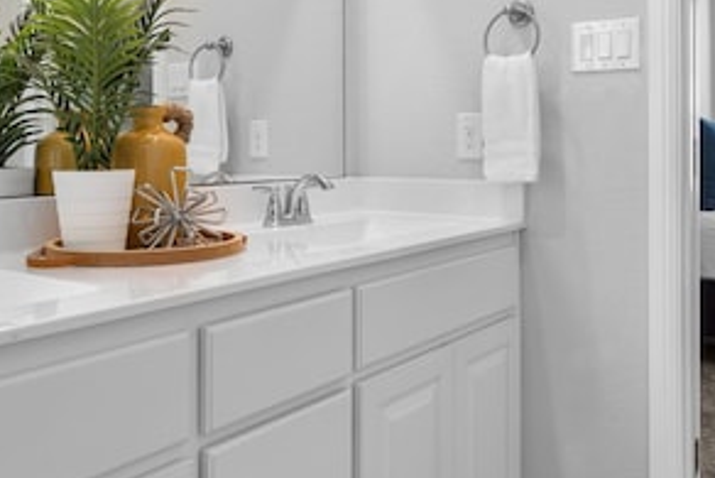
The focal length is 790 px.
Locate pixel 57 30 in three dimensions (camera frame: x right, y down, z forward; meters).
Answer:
(-0.52, -0.36, 1.37)

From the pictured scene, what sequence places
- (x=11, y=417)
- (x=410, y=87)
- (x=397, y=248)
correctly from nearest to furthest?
(x=11, y=417) < (x=397, y=248) < (x=410, y=87)

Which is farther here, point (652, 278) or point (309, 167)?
point (309, 167)

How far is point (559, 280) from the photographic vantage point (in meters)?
1.88

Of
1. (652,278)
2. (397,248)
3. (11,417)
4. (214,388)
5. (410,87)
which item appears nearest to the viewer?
(11,417)

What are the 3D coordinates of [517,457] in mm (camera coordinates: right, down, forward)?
(381, 501, 1929)

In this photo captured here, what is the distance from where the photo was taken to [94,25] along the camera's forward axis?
137cm

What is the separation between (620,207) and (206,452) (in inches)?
42.3

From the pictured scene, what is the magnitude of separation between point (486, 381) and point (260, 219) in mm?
654

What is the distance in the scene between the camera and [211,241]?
1493mm

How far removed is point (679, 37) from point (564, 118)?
319 mm

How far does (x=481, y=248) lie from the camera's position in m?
1.75

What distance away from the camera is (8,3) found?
141cm

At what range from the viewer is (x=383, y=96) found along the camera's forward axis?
7.01 ft

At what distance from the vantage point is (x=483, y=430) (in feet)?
5.85

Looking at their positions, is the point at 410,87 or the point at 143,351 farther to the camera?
the point at 410,87

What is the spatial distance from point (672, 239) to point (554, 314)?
345 millimetres

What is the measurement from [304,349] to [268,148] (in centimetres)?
83

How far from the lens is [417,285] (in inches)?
60.5

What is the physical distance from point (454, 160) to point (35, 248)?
3.30 ft

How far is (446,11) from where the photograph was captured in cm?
198

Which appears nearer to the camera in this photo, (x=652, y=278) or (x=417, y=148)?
(x=652, y=278)

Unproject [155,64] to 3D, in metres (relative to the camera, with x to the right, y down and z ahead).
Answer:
(-0.43, -0.38, 1.69)
